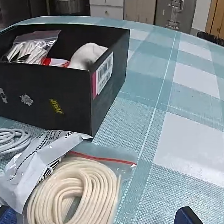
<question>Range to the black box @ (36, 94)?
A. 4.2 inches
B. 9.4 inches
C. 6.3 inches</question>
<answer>C.</answer>
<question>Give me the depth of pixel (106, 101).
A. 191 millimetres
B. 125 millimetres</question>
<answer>A.</answer>
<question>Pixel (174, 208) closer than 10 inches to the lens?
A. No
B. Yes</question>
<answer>B.</answer>
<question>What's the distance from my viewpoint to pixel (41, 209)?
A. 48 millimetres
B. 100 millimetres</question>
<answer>B.</answer>
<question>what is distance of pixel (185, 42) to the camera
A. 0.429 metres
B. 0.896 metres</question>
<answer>A.</answer>
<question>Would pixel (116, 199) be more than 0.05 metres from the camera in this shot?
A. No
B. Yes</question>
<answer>B.</answer>
